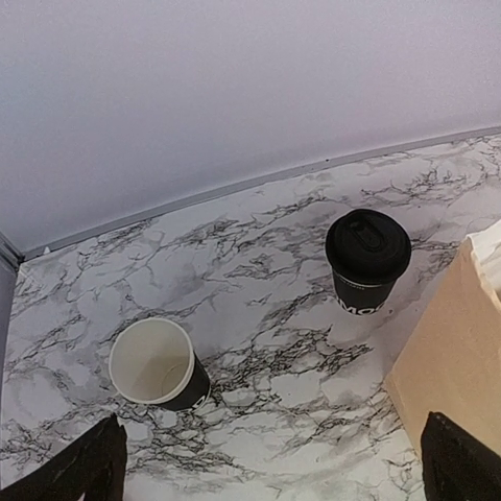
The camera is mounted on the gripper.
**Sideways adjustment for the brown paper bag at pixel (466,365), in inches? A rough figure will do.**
Right by 4 in.

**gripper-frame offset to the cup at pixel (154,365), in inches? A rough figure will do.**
Left by 5 in, down by 6 in, forward by 8 in.

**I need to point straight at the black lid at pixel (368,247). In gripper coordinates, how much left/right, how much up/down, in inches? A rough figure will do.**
Right by 4 in, down by 2 in.

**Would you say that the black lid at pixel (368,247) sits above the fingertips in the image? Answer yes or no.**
Yes.

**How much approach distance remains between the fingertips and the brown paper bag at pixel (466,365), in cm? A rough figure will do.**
7 cm.

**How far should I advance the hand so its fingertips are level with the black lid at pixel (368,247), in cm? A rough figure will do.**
25 cm.

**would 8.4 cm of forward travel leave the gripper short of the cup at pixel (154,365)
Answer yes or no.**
Yes.

